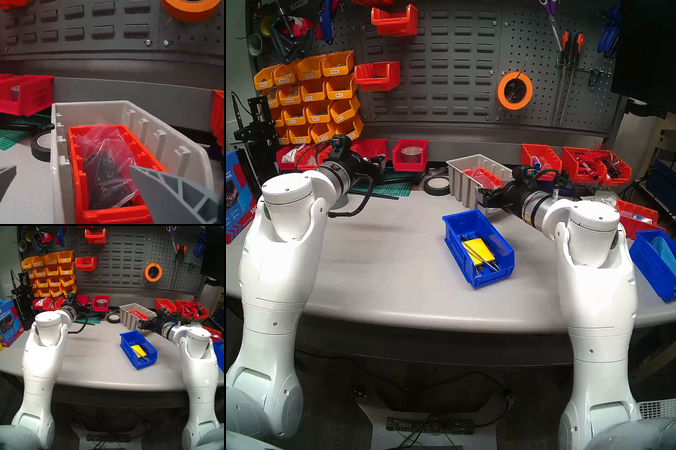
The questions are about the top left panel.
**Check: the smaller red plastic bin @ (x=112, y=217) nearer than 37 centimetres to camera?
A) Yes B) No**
A

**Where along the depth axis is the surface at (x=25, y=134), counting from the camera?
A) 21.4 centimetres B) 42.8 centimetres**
B

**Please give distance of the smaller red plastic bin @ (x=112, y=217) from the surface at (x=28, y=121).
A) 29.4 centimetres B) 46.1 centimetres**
B

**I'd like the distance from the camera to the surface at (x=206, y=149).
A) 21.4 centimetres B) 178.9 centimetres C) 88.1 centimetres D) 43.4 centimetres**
D

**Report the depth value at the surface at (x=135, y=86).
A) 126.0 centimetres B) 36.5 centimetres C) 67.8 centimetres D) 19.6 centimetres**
B

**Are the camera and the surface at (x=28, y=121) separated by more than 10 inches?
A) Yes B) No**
A

